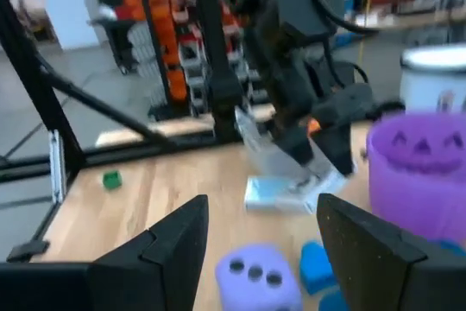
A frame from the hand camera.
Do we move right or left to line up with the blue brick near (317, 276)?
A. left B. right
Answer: B. right
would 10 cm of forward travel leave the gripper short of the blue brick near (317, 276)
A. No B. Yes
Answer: B. Yes
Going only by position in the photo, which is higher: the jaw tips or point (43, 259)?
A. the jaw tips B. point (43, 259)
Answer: A. the jaw tips
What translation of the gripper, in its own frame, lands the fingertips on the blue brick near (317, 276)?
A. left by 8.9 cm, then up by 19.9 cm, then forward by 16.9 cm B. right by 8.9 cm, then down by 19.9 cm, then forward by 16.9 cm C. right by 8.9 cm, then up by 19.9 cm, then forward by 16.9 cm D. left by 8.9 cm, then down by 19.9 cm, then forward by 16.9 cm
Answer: B. right by 8.9 cm, then down by 19.9 cm, then forward by 16.9 cm
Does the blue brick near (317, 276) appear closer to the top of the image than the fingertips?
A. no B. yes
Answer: A. no
